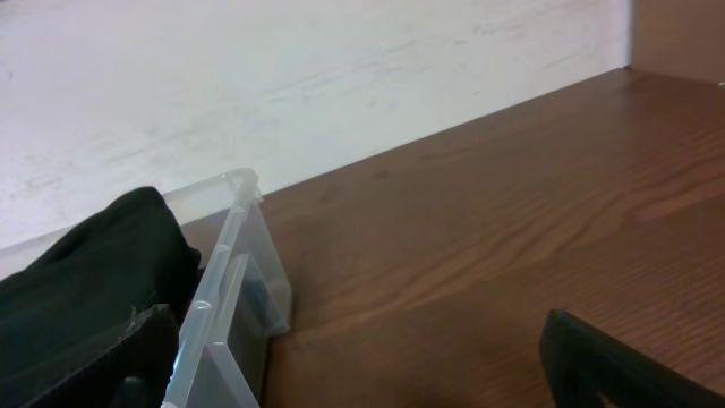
How far ahead of your fingertips is the black garment at column 117, row 268, counting only the way the gripper faces, in centimetres? Digits only.
14.7
From the wrist camera view, is the black garment at column 117, row 268 on the gripper's left side?
yes
